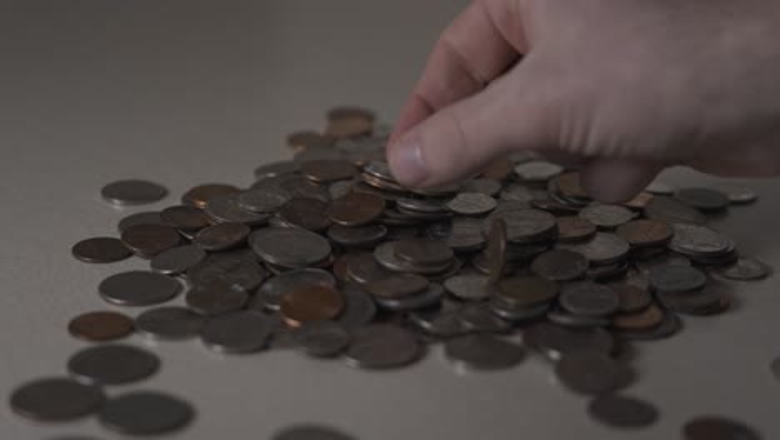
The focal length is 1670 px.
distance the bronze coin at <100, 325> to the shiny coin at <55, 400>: 4cm
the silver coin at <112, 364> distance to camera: 45cm
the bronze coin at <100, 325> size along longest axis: 2cm
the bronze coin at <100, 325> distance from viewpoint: 47cm
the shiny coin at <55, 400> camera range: 44cm
